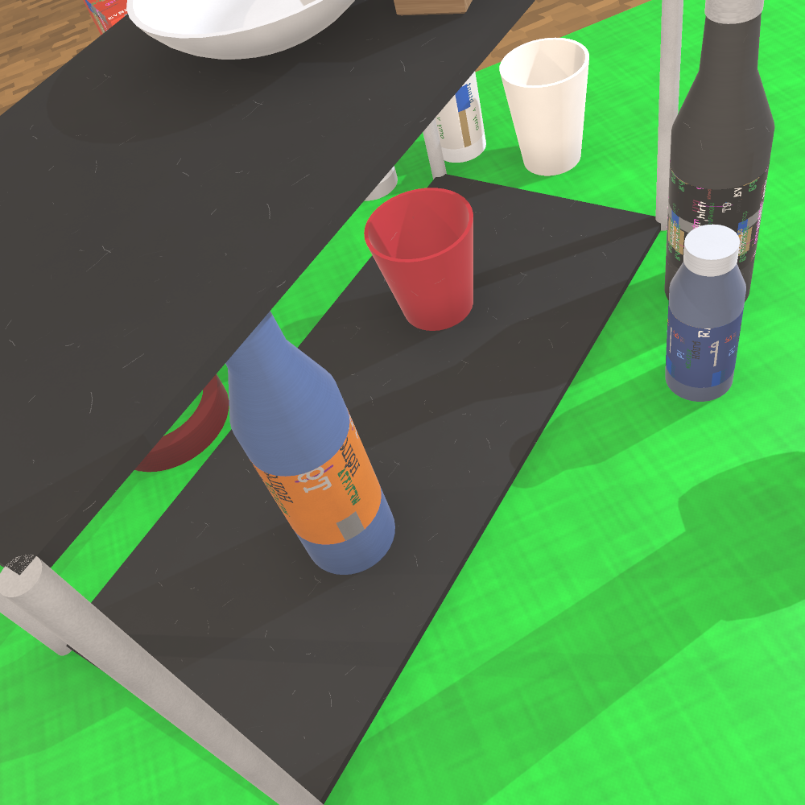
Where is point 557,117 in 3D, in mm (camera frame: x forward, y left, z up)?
(689, -127, 234)

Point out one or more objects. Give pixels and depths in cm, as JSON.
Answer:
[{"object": "bottle", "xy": [705, 315], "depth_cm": 49.9}]

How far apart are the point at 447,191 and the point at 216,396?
0.753 feet

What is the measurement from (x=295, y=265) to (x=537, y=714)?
29.8 centimetres

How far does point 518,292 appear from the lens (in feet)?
2.14

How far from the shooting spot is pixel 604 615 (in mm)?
486

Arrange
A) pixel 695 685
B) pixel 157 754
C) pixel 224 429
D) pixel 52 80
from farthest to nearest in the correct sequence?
pixel 224 429 > pixel 157 754 > pixel 695 685 > pixel 52 80

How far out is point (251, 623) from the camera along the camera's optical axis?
1.715 ft

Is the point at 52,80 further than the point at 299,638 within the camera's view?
No

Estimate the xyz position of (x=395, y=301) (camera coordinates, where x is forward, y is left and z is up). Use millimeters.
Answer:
(674, 6, 81)

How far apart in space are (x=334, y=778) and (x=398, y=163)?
554mm

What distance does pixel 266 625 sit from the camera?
520mm

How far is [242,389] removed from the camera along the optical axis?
0.41 meters

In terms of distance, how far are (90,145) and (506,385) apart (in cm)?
32.7

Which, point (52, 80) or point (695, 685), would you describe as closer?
point (52, 80)

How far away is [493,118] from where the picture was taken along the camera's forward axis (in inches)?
32.00

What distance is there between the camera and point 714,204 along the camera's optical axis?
1.732 ft

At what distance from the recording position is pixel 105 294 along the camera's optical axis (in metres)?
0.30
